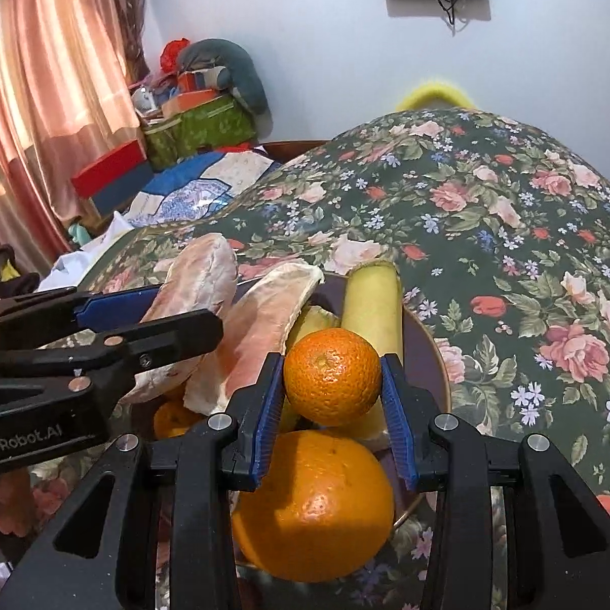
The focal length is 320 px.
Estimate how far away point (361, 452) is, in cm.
10.5
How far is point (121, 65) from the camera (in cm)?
112.4
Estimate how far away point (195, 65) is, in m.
1.224
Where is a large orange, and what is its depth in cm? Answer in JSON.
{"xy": [317, 517], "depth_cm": 8.1}
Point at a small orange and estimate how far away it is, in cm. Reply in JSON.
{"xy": [331, 371], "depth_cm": 10.0}
